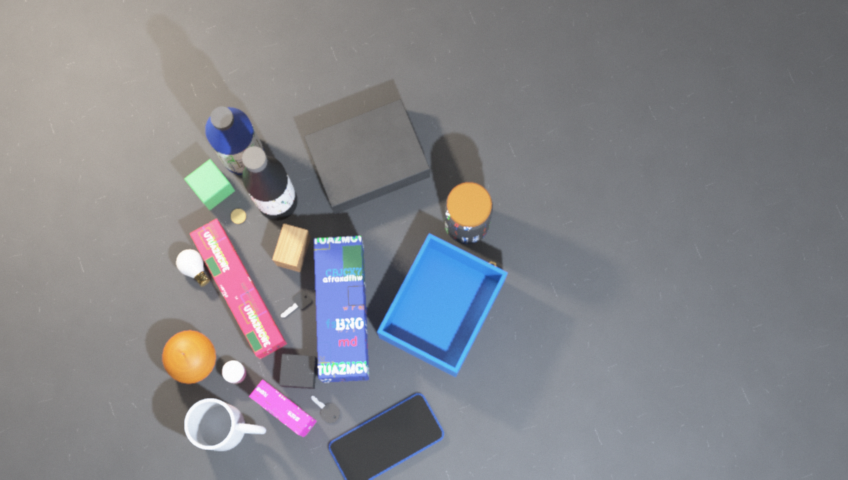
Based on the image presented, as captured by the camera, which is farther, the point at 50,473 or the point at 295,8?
the point at 295,8

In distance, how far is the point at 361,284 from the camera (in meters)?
1.609

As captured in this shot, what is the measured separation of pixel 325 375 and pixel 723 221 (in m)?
0.625

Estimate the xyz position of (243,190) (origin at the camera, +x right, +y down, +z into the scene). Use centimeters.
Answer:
(-26.8, -7.4, 170.9)

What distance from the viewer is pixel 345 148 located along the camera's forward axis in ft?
5.485

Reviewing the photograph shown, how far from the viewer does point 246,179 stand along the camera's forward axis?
1.548 metres

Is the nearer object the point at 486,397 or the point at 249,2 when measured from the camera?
the point at 486,397

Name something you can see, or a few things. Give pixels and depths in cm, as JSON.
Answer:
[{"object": "bottle", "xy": [268, 184], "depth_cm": 154.1}, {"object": "box", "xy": [367, 156], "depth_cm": 166.9}]

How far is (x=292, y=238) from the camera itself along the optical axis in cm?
164.6

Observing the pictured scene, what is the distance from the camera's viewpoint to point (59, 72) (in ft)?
5.741

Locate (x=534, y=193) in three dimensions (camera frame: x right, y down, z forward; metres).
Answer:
(0.164, -0.069, 1.705)

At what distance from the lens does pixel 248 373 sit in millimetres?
1652

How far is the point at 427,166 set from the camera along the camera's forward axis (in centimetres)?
166.5

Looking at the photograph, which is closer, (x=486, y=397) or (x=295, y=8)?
(x=486, y=397)

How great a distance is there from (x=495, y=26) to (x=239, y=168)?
0.447m

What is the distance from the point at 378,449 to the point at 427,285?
24.5cm

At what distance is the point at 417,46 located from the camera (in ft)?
5.755

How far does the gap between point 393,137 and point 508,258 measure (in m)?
0.244
